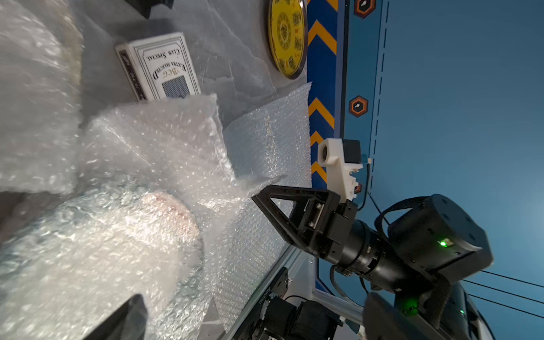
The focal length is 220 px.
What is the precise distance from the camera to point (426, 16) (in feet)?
1.497

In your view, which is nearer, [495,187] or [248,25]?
[248,25]

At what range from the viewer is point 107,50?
0.181 meters

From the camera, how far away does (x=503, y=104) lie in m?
0.442

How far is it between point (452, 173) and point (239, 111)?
476 mm

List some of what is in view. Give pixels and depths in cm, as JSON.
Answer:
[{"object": "small white card box", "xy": [160, 68], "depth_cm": 20.5}]

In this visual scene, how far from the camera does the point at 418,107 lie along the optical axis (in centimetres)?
50.5

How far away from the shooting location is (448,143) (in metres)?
0.499

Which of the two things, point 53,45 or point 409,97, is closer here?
point 53,45

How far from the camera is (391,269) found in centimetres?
26.3

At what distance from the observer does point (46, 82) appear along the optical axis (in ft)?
0.410

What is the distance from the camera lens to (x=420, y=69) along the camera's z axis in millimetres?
484

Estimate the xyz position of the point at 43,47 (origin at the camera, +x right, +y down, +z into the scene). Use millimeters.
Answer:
(-133, -67, 123)

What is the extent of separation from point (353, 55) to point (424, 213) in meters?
0.410

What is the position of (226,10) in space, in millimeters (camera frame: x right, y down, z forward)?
(-60, -193, 295)

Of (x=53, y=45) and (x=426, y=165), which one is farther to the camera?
(x=426, y=165)

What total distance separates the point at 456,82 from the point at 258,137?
39.9 cm

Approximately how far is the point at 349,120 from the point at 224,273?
44.6cm
